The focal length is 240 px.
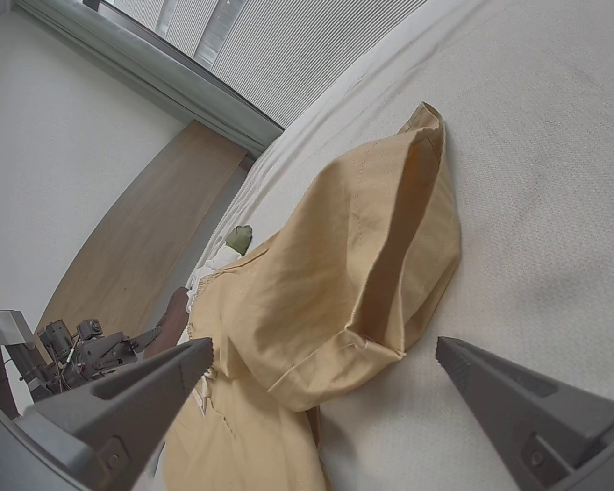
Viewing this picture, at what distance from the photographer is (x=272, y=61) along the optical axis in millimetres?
978

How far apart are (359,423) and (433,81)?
324 mm

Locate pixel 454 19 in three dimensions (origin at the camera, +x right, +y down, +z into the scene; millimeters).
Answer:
(234, -356, 244)

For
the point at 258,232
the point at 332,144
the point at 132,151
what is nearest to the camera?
the point at 332,144

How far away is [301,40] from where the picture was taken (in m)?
0.858

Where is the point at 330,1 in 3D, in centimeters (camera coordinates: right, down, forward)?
(7.8, -98.0, 68.8)

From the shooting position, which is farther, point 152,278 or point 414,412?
point 152,278

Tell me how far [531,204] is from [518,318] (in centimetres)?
5.7

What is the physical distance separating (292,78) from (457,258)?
1.237 metres

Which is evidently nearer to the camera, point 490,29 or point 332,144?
point 490,29

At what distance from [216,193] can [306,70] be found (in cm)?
76.7

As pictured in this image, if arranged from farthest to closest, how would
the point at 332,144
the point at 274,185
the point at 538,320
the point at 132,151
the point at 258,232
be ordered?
the point at 132,151 → the point at 274,185 → the point at 258,232 → the point at 332,144 → the point at 538,320

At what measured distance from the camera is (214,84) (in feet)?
3.583

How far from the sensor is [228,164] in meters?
1.298

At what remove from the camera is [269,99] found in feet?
3.789

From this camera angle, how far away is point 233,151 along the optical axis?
1.341 m

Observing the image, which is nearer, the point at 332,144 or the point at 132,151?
the point at 332,144

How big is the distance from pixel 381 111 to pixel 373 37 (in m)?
0.832

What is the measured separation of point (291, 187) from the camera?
18.16 inches

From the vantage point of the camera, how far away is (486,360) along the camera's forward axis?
6.3 centimetres

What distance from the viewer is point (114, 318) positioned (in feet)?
2.640

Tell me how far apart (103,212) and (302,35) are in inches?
47.62

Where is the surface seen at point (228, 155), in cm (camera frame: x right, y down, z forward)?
(-46.0, -51.3, 131.4)
